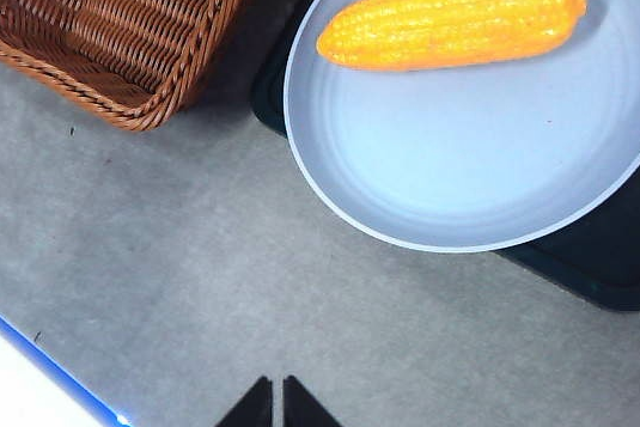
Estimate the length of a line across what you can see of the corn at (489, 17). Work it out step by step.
True size: about 13.7 cm
Edge pixels: (319, 35), (585, 8)
Apparent size = sqrt((585 - 319)^2 + (35 - 8)^2) = 267 px
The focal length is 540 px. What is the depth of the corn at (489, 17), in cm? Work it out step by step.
Distance from the camera = focal length * true size / apparent size = 540 * 13.7 / 267 = 27.7 cm
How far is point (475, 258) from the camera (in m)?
0.303
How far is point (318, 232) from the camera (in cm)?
33.8
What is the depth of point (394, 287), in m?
0.317
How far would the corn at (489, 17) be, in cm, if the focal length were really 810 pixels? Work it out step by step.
Distance from the camera = focal length * true size / apparent size = 810 * 13.7 / 267 = 41.6 cm
